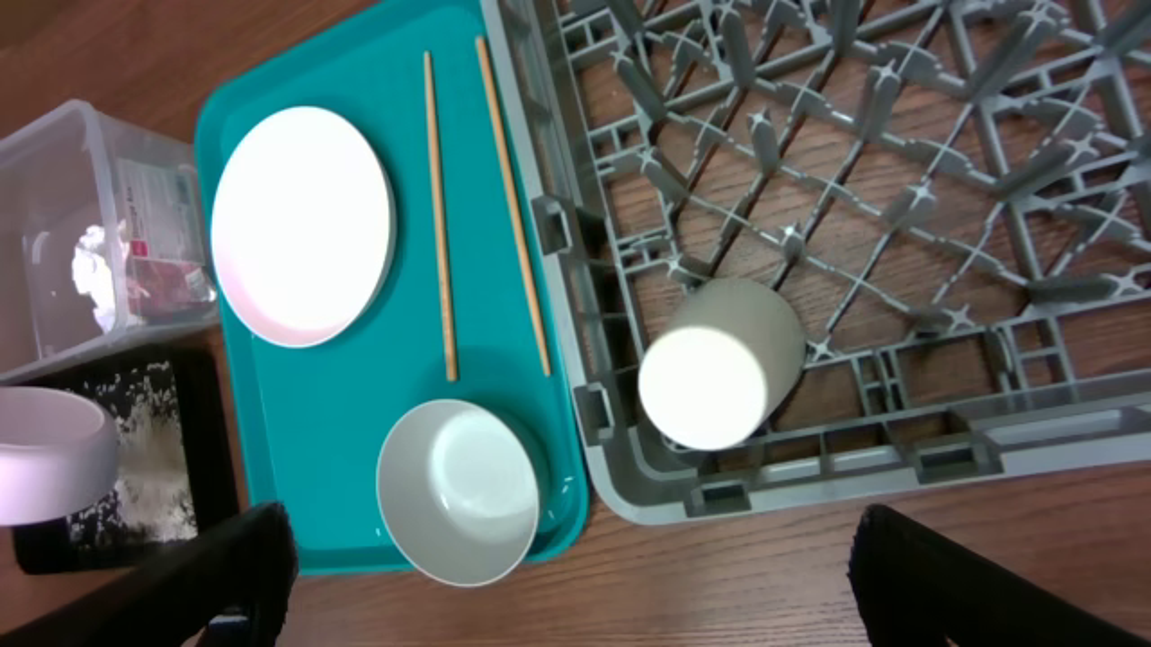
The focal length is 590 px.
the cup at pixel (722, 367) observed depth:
25 centimeters
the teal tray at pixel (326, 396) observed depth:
47 centimeters
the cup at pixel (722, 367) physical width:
6 centimeters
